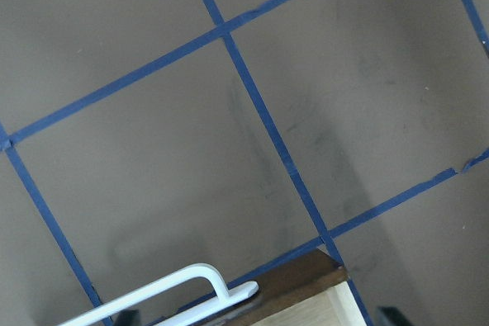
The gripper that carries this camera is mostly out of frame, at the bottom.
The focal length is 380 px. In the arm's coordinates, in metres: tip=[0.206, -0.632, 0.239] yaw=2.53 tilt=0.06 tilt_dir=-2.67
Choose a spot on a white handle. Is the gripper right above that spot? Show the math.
White handle: at (227, 297)
Going straight down, the gripper lands at: (232, 222)
Offset right in the picture ≈ -0.009 m
Offset up in the picture ≈ -0.029 m
Picture right, in the arm's axes = (cos(yaw), sin(yaw)) = (cos(2.53), sin(2.53)) = (-0.819, 0.574)
Picture up, in the arm's axes = (-sin(yaw), cos(yaw)) = (-0.574, -0.819)
Move = offset right * picture right + offset up * picture up = -0.009 * (-0.819, 0.574) + (-0.029) * (-0.574, -0.819) = (0.024, 0.019) m
Goal = tip + move = (0.206, -0.632) + (0.024, 0.019) = (0.230, -0.613) m
Distance to move = sqrt(0.024^2 + 0.019^2) = 0.031 m
Lined up (within 0.02 m)? 0.031 >= 0.02, so no
